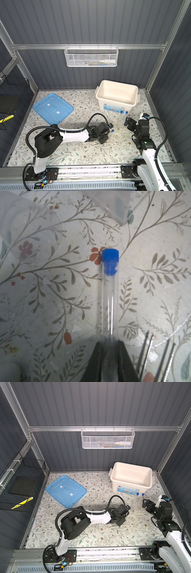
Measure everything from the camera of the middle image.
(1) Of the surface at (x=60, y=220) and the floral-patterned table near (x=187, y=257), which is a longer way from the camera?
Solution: The surface at (x=60, y=220)
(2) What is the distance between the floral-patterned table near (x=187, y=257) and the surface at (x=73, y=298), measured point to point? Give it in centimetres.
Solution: 11.7 centimeters
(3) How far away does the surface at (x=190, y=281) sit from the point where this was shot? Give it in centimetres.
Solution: 9.1 centimeters
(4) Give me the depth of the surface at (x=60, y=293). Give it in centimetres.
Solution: 11.0 centimeters
